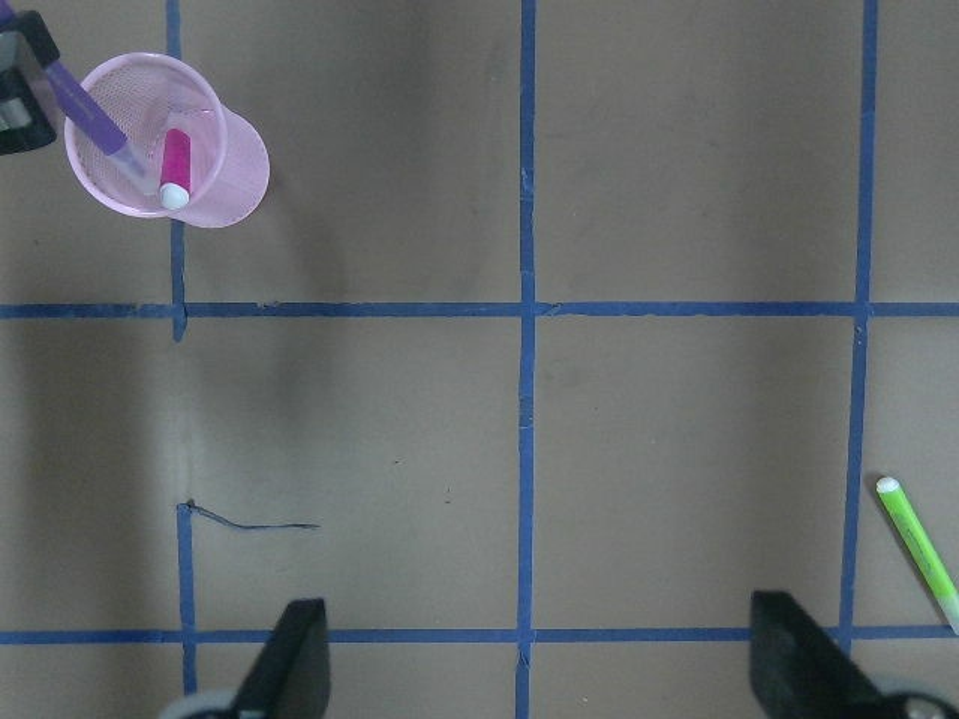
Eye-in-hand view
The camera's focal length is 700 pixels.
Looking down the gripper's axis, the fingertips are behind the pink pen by 0.253 meters.
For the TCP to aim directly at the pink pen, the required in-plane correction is 0.188 meters left and 0.135 meters up.
